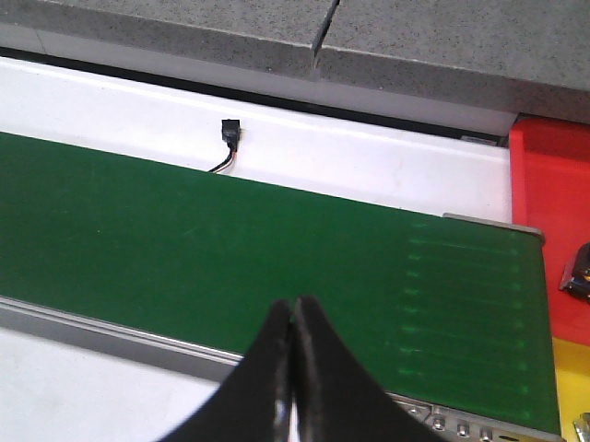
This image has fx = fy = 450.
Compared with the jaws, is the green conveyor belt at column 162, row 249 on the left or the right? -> Left
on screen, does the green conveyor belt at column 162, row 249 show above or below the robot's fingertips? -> Above
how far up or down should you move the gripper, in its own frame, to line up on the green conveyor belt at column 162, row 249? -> 7.8 cm down
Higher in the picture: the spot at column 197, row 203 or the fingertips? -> The spot at column 197, row 203
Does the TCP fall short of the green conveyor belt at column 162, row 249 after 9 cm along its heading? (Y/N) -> Y
